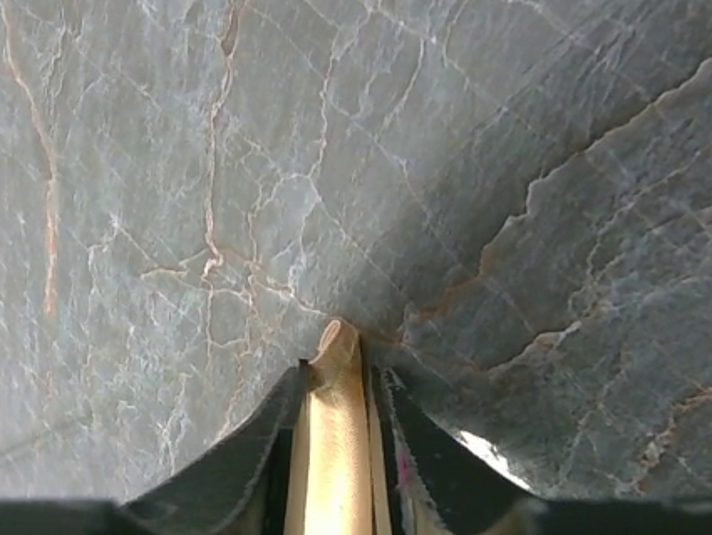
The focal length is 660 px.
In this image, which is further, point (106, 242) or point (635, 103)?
point (106, 242)

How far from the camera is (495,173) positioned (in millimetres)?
120

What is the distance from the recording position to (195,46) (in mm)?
166

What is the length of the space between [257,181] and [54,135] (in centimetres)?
10.7

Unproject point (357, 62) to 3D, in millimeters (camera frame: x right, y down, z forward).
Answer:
(0, -41, 134)

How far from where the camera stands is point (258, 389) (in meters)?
0.188

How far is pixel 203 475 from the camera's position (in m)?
0.085

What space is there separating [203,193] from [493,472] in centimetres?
12.0

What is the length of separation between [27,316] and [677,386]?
276mm

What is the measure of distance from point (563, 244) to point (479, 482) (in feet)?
0.161

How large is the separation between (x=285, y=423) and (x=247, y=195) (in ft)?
0.239

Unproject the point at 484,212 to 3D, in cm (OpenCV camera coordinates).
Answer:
(2.4, -1.0, 12.3)

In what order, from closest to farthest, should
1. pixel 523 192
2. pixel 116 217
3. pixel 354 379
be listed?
pixel 523 192
pixel 354 379
pixel 116 217

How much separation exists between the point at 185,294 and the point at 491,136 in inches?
4.61

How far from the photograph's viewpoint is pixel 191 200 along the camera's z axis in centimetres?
18.5

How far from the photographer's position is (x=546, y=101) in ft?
0.360

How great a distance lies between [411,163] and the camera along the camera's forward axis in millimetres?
131

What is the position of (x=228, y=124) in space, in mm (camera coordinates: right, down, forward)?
(-32, -36, 165)

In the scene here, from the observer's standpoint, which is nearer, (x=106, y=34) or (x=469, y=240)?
(x=469, y=240)

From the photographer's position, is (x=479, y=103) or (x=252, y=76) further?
(x=252, y=76)

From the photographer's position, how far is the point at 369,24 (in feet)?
0.424

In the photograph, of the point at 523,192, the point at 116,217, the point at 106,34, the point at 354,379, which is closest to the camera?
the point at 523,192

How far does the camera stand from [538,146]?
0.113 m
